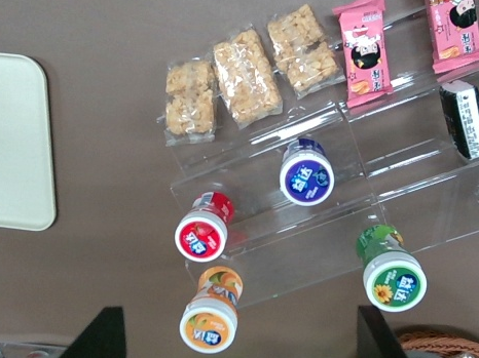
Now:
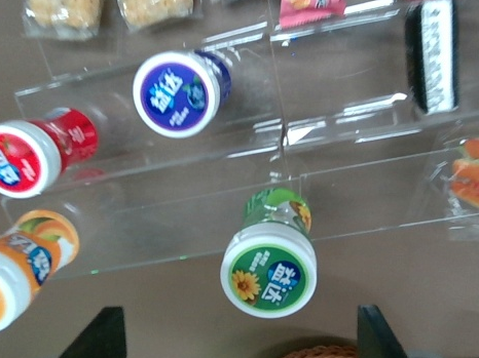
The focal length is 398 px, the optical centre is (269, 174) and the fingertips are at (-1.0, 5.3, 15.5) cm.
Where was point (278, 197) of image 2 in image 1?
[382, 232]
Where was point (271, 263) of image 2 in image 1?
[398, 277]
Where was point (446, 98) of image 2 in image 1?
out of view
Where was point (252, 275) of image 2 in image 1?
[386, 286]
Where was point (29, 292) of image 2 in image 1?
[236, 322]
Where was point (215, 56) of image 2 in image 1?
[312, 140]
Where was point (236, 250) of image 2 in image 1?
[375, 273]
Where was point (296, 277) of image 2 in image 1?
[414, 283]
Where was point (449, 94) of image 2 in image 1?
out of view
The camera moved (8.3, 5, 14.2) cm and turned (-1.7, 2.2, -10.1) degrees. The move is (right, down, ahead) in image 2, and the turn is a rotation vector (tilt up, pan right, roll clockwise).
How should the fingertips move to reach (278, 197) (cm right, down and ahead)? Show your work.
In image 1: (382, 232)
Lens distortion: small
Corrected for the turn = (382, 232) rotated by (1.7, -2.2, 10.1) degrees = (355, 237)
Parallax in x = 355 - 278 = 77 px
Pixels from centre = 355 - 269 = 86 px
Depth = (focal length * move right - pixels from centre * move ahead) / parallax = (398 * 8.3 - 86 * 14.2) / 77 = (3303.4 - 1221.2) / 77 = 2082.2 / 77 = 27.0 cm
Right of the camera = (x - centre x) * depth / focal length = (278 - 269) * 27.0 / 398 = 0.6 cm
Down from the camera = (y - centre y) * depth / focal length = (197 - 174) * 27.0 / 398 = 1.6 cm
From the fingertips = (right, down, depth) - fingertips = (0.6, 1.6, 27.0) - (-1.0, 5.3, 15.5) = (1.6, -3.7, 11.5) cm
Is that point where the fingertips would close? no
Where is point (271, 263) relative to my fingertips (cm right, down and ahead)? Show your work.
In image 1: (398, 277)
Lens distortion: small
Corrected for the turn = (398, 277) rotated by (1.7, -2.2, 10.1) degrees = (362, 283)
Parallax in x = 362 - 271 = 91 px
Pixels from centre = 362 - 269 = 93 px
Depth = (focal length * move right - pixels from centre * move ahead) / parallax = (398 * 8.3 - 93 * 14.2) / 91 = (3303.4 - 1320.6) / 91 = 1982.8 / 91 = 21.8 cm
Right of the camera = (x - centre x) * depth / focal length = (271 - 269) * 21.8 / 398 = 0.1 cm
Down from the camera = (y - centre y) * depth / focal length = (263 - 174) * 21.8 / 398 = 4.9 cm
From the fingertips = (right, down, depth) - fingertips = (0.1, 4.9, 21.8) - (-1.0, 5.3, 15.5) = (1.1, -0.4, 6.3) cm
Is that point where the fingertips would close? no
